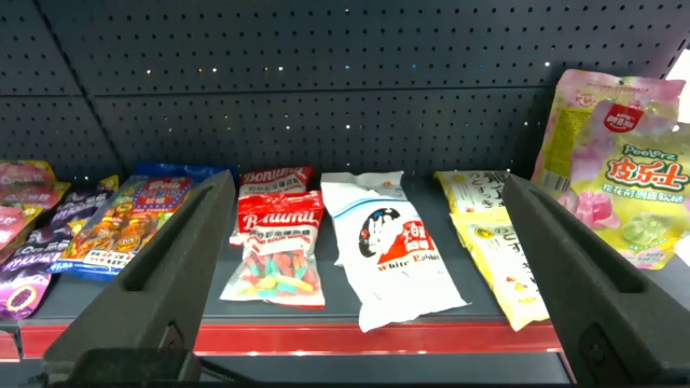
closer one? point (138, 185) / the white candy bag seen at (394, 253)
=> the white candy bag seen at (394, 253)
